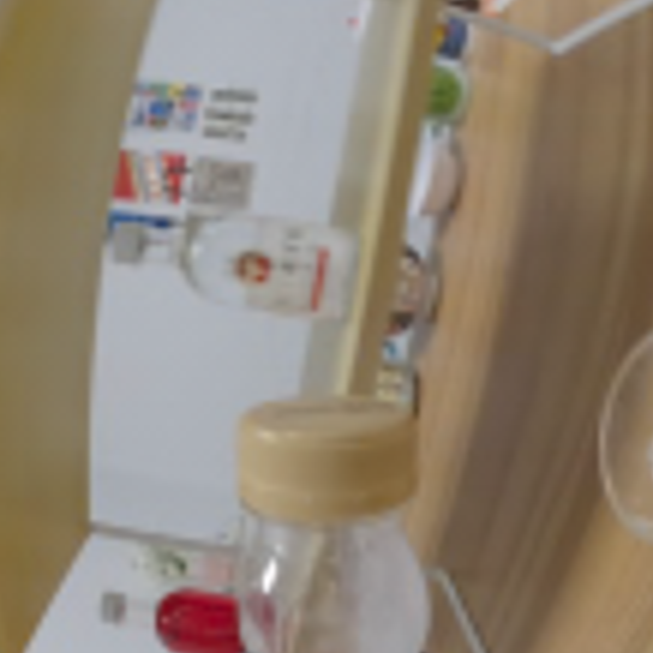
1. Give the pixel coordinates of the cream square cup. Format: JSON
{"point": null}
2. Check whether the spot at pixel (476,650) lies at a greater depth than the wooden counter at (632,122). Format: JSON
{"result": true}
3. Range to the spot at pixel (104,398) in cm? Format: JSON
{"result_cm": 202.3}
